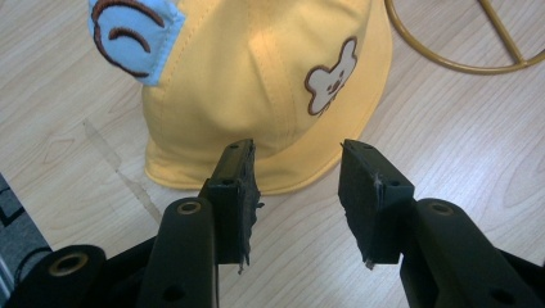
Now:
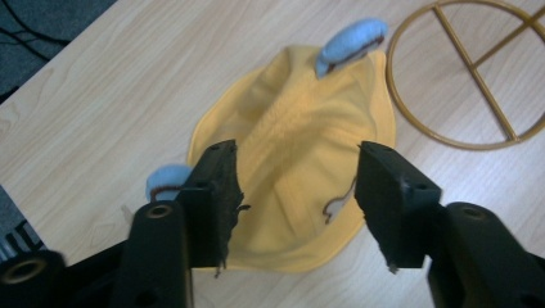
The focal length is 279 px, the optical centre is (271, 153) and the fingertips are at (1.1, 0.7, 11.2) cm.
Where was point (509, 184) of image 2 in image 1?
[515, 109]
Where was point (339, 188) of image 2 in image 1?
[326, 54]
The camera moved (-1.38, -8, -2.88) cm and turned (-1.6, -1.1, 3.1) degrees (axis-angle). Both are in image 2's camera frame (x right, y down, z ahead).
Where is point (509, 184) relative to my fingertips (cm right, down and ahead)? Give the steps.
Match in image 1: (515, 109)
Lens distortion: small
Corrected for the turn = (515, 109) rotated by (1.6, 1.1, -3.1) degrees = (523, 87)
Shift in y = 87 - 184 = -97 px
Pixels from centre = 87 - 153 = -66 px
Depth = (focal length * move down - pixels from centre * move ahead) / shift = (279 * (-8) - (-66) * (-2.88)) / (-97) = (-2232 - 190.08) / (-97) = -2422.08 / (-97) = 25.0 cm
Right of the camera ≈ 21.6 cm
Down from the camera ≈ 2.8 cm
From the fingertips = (right, down, depth) - fingertips = (21.6, 2.8, 25.0) - (1.1, 0.7, 11.2) = (20.5, 2.1, 13.8) cm
Between the fingers? no
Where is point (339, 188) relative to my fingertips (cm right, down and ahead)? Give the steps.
Match in image 1: (326, 54)
Lens distortion: small
Corrected for the turn = (326, 54) rotated by (1.6, 1.1, -3.1) degrees = (326, 42)
Shift in y = 42 - 188 = -146 px
Pixels from centre = 42 - 153 = -111 px
Depth = (focal length * move down - pixels from centre * move ahead) / shift = (279 * (-8) - (-111) * (-2.88)) / (-146) = (-2232 - 319.68) / (-146) = -2551.68 / (-146) = 17.5 cm
Right of the camera = (x - centre x) * depth / focal length = (339 - 271) * 17.5 / 279 = 4.3 cm
Down from the camera = (y - centre y) * depth / focal length = (188 - 153) * 17.5 / 279 = 2.2 cm
From the fingertips = (right, down, depth) - fingertips = (4.3, 2.2, 17.5) - (1.1, 0.7, 11.2) = (3.2, 1.5, 6.3) cm
Between the fingers? no
